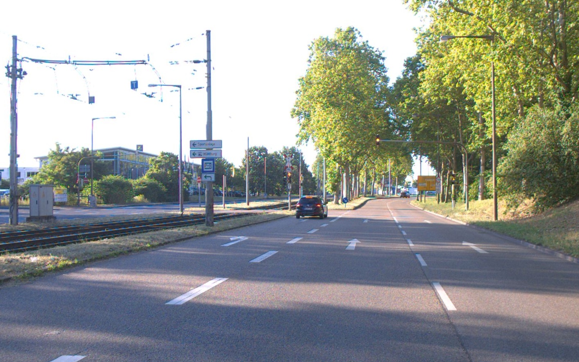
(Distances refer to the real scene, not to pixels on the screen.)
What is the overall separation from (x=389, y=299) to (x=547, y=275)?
4.82 metres

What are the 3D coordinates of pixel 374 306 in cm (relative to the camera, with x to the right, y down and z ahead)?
(116, 164, 904)

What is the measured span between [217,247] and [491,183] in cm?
2381

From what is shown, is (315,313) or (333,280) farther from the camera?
(333,280)

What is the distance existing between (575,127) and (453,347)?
100ft

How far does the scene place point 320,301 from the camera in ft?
31.1

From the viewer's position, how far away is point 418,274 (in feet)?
42.8

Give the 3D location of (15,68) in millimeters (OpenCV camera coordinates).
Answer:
(-12270, -4806, 29593)

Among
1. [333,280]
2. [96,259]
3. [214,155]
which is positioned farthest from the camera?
[214,155]

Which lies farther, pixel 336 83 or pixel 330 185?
pixel 330 185

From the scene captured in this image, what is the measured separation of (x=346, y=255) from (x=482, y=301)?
24.1ft

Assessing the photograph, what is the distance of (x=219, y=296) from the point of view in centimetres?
981

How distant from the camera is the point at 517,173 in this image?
34908 millimetres

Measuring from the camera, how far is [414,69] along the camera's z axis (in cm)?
7362

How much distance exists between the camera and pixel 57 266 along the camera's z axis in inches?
503

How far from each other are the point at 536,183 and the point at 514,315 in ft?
90.6

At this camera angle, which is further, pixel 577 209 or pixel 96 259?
pixel 577 209

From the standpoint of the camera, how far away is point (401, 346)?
667 cm

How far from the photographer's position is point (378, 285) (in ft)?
37.3

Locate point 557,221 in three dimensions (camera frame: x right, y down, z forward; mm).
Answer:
(10611, 1551, 26352)

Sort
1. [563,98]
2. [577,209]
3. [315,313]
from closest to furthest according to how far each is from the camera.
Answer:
[315,313]
[577,209]
[563,98]

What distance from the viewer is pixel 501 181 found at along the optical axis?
36584mm

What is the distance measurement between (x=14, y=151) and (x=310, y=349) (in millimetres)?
26406
